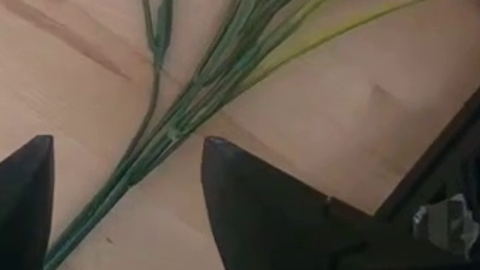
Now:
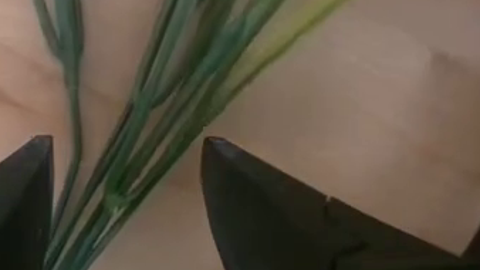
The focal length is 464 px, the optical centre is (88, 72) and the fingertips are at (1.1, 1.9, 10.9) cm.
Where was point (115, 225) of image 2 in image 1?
[172, 147]
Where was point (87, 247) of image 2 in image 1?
[153, 158]
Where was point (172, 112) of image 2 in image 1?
[213, 90]
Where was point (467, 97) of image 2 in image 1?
[392, 116]
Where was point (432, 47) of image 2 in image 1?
[373, 81]
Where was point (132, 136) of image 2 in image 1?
[189, 100]
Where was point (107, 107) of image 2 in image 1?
[175, 84]
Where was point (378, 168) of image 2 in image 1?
[331, 151]
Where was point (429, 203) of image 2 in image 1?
[359, 179]
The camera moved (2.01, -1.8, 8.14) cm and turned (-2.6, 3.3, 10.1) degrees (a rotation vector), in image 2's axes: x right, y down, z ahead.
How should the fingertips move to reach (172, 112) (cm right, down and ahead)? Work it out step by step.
Same point in image 1: (213, 90)
Lens distortion: small
With the camera's turn undone = (213, 90) rotated by (2.6, -3.3, -10.1) degrees = (184, 49)
Disparity in y = 49 - 112 = -63 px
Pixels from centre = 49 - 72 = -23 px
Depth = (focal length × move down - pixels from centre × move ahead) / disparity = (464 × (-1.8) - (-23) × 8.14) / (-63) = (-835.2 - (-187.22)) / (-63) = -647.98 / (-63) = 10.3 cm
Right of the camera = (x - centre x) × depth / focal length = (172 - 88) × 10.3 / 464 = 1.9 cm
Down from the camera = (y - centre y) × depth / focal length = (112 - 72) × 10.3 / 464 = 0.9 cm
Offset = (right, down, depth) - fingertips = (1.9, 0.9, 10.3) - (1.1, 1.9, 10.9) = (0.8, -1.0, -0.6) cm
Between the fingers? maybe
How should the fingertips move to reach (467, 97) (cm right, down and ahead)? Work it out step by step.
Same point in image 1: (392, 116)
Lens distortion: small
With the camera's turn undone = (392, 116) rotated by (2.6, -3.3, -10.1) degrees = (356, 44)
Disparity in x = 356 - 467 = -111 px
Pixels from centre = 356 - 88 = 268 px
Depth = (focal length × move right - pixels from centre × move ahead) / disparity = (464 × 2.01 - 268 × 8.14) / (-111) = (932.64 - 2181.52) / (-111) = -1248.88 / (-111) = 11.3 cm
Right of the camera ≈ 9.4 cm
Down from the camera ≈ 0.6 cm
Offset = (right, down, depth) - fingertips = (9.4, 0.6, 11.3) - (1.1, 1.9, 10.9) = (8.3, -1.3, 0.4) cm
Between the fingers? no
